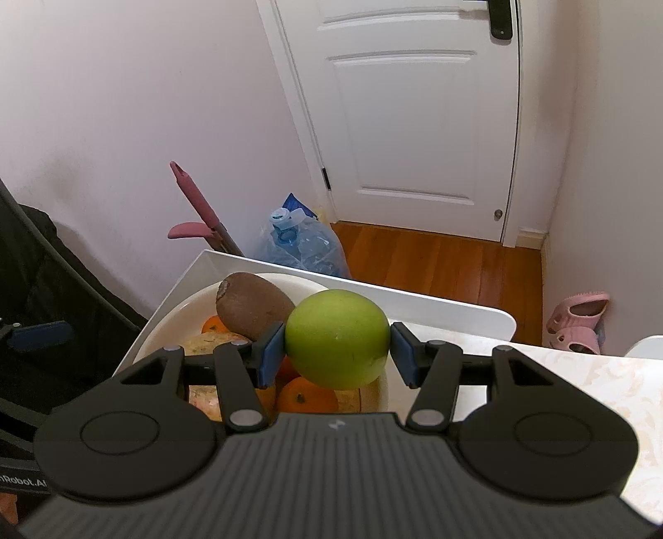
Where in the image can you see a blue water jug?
(303, 245)

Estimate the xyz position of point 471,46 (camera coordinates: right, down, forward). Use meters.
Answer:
(0.389, -0.608, 0.669)

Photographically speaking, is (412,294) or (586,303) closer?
(412,294)

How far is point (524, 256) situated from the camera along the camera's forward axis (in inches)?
43.10

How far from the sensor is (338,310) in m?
0.12

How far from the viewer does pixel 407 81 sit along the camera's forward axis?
84.5cm

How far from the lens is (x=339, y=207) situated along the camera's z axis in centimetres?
140.3

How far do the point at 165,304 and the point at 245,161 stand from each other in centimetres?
78.7

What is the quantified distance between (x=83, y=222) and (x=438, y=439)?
0.71m

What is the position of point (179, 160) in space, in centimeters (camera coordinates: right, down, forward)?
(-40.5, -25.3, 69.7)

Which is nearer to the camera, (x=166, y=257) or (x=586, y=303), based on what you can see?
(x=586, y=303)

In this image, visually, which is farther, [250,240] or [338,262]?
[250,240]

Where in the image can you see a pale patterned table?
(601, 394)

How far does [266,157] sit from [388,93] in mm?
470

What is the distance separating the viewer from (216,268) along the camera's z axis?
10.66 inches

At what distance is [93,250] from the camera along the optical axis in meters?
0.52

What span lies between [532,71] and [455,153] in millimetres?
410

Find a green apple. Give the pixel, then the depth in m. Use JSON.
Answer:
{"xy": [337, 338], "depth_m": 0.113}

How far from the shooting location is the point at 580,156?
646mm

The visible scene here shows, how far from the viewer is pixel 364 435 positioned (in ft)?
0.17
